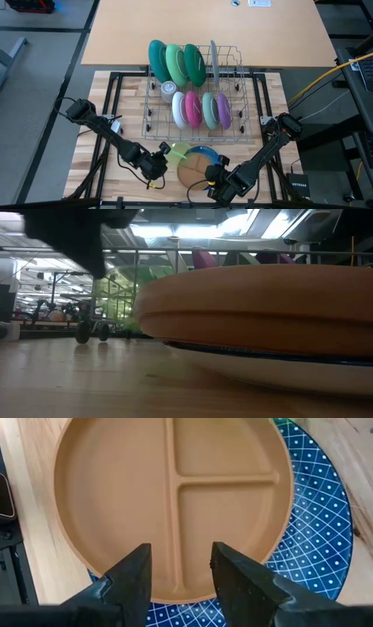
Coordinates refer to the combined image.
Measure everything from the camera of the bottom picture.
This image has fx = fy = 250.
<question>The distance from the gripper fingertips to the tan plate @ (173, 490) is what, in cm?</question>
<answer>8.7 cm</answer>
